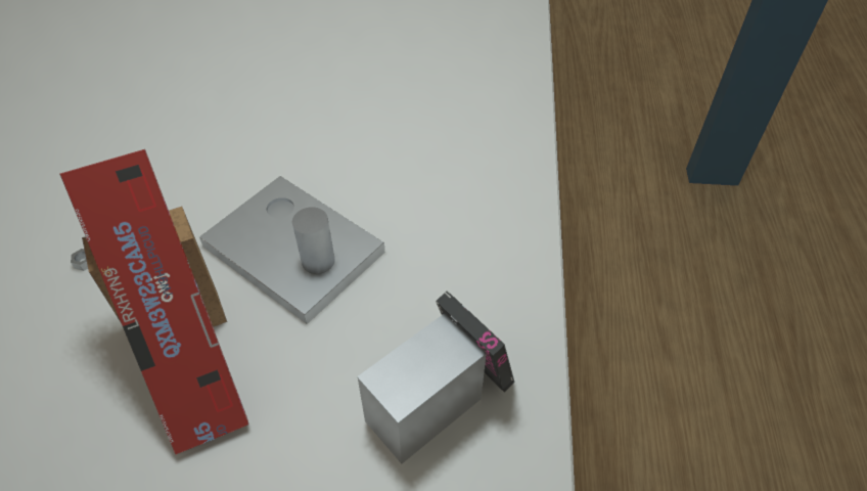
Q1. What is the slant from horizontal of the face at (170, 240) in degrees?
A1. 50°.

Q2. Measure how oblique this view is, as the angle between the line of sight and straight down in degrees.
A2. 39°.

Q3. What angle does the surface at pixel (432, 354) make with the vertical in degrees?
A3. 90°.

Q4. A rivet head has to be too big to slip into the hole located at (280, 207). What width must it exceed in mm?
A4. 24 mm.

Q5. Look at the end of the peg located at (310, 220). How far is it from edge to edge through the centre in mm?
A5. 28 mm.

